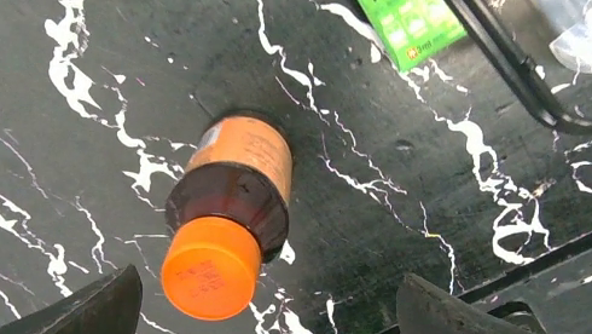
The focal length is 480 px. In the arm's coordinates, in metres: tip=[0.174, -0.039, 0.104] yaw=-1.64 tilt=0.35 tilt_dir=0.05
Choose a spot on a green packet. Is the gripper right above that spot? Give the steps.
Green packet: pixel (413, 21)
Going straight down, the gripper lands at: (267, 261)
Gap right in the image ≈ 0.050 m
Gap up in the image ≈ 0.069 m
Image right, in the arm's axes = (cos(yaw), sin(yaw)) = (cos(-1.64), sin(-1.64)) = (-0.069, -0.998)
Image up, in the arm's axes = (-sin(yaw), cos(yaw)) = (0.998, -0.069)
Move = gap right × image right + gap up × image up = 0.050 × (-0.069, -0.998) + 0.069 × (0.998, -0.069) = (0.065, -0.055) m
Goal = tip + move = (0.174, -0.039) + (0.065, -0.055) = (0.239, -0.094) m
Length of the move = √(0.065² + (-0.055)²) = 0.085 m
Lined up (within 0.02 m)? 0.085 ≥ 0.02, so no
